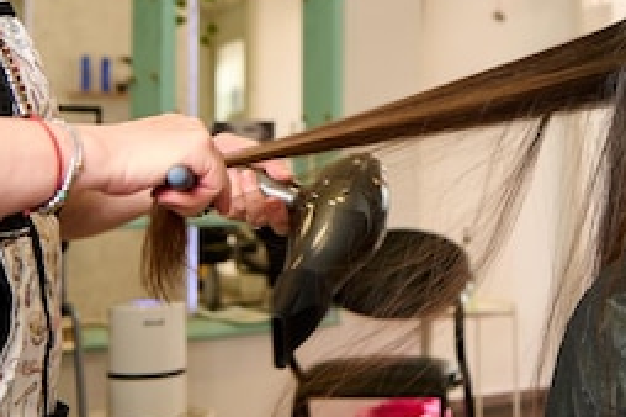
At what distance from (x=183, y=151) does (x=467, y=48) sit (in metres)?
4.30

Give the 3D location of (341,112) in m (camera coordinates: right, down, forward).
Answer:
(0.11, -0.37, 4.04)

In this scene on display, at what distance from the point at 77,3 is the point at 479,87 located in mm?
4675

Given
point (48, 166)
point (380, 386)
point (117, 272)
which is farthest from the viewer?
point (117, 272)

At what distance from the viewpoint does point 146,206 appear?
1.24 metres

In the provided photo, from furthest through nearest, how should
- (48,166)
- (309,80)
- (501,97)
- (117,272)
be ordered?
(117,272), (309,80), (501,97), (48,166)

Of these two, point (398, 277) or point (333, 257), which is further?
point (398, 277)

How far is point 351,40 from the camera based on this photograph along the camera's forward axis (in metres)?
4.06

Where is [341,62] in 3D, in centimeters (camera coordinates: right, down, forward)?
(11, -57, 402)

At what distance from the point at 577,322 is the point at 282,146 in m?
0.41

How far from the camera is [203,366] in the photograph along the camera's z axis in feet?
12.3

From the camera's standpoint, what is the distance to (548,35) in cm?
531

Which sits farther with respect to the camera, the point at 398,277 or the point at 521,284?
the point at 521,284

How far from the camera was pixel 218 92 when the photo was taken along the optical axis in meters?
6.60

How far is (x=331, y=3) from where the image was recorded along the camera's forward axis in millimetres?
3966

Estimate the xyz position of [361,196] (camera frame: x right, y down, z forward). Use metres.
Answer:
(0.05, -0.01, 1.15)

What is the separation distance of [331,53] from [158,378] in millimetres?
1399

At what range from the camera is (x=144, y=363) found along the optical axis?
3.28 meters

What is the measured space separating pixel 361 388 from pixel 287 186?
5.73 feet

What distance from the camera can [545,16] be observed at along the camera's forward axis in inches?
207

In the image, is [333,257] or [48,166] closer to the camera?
[48,166]

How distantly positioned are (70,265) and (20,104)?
3.83 metres

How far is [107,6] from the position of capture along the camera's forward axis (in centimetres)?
573
